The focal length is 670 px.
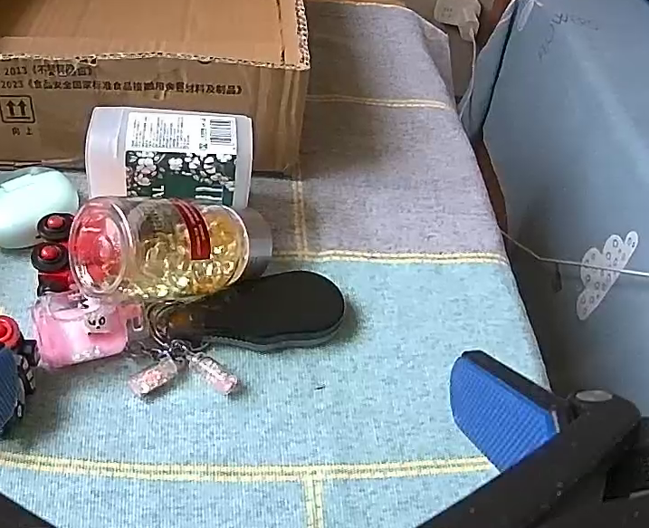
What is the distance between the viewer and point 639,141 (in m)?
0.716

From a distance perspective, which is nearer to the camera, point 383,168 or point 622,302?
point 383,168

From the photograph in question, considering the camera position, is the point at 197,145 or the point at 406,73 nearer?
the point at 197,145

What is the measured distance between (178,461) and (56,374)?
71 millimetres

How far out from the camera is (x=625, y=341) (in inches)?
26.37

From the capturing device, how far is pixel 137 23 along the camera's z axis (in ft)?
1.597

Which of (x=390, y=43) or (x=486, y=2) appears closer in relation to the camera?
(x=390, y=43)

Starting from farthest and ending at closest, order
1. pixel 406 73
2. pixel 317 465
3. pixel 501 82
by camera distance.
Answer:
pixel 501 82 > pixel 406 73 > pixel 317 465

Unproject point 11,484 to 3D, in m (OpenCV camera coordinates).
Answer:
(-0.126, 0.095, 0.249)

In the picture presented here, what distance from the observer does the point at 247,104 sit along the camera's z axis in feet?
1.185

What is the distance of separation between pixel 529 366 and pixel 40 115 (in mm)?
299

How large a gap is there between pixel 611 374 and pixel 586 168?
263mm

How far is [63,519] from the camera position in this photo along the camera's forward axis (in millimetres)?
245

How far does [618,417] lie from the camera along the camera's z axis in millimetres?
88

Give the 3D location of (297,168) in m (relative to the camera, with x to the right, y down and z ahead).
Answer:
(-0.017, -0.059, 0.415)

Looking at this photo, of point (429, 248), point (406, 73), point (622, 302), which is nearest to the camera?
point (429, 248)

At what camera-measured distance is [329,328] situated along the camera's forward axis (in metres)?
0.322

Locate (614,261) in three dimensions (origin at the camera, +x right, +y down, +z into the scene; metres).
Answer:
(0.329, 0.003, 0.717)

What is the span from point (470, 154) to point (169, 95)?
21.1 centimetres

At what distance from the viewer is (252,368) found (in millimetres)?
312

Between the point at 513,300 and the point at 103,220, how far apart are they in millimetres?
222

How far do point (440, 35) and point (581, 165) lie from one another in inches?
12.29

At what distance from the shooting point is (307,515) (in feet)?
0.871
